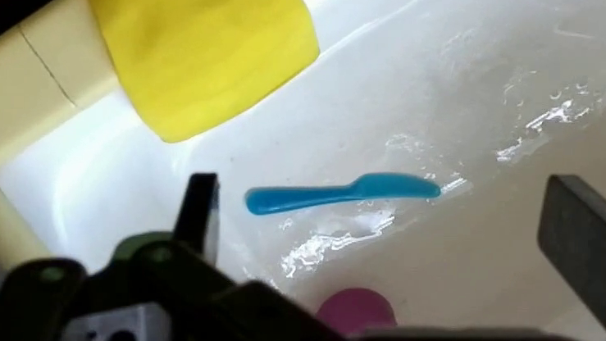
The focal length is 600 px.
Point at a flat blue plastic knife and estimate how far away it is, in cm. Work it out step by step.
Pixel: (341, 193)
Edge pixels: (245, 201), (435, 183)
Span in pixels = sqrt((435 - 245)^2 + (201 - 183)^2) = 191 px
Physical span: about 17.2 cm
Distance = focal length * physical span / span in pixels = 600 * 17.2 / 191 = 54.0 cm
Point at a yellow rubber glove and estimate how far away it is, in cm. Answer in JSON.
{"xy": [202, 22], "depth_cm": 31.2}
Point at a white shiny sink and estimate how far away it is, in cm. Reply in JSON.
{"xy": [522, 39], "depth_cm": 51.8}
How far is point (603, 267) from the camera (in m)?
0.132
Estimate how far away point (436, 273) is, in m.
0.562
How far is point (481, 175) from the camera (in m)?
0.544
